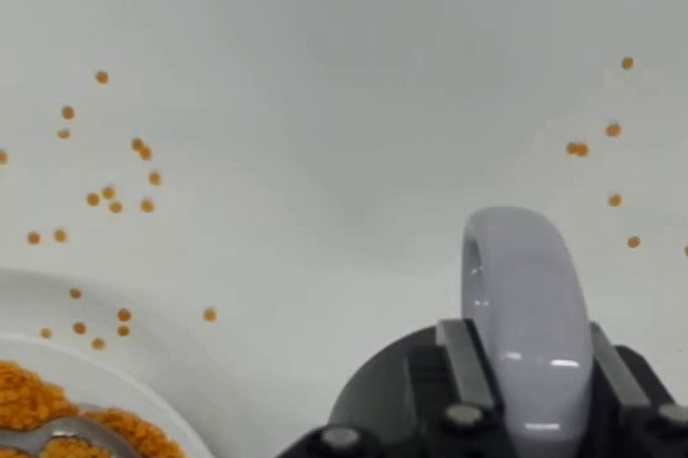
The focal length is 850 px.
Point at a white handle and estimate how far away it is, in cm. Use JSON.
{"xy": [522, 302], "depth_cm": 15.0}
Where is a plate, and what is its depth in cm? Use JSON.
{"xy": [98, 385], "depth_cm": 31.3}
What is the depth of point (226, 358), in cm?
32.0
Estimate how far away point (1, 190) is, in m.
0.31
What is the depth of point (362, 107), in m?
0.30
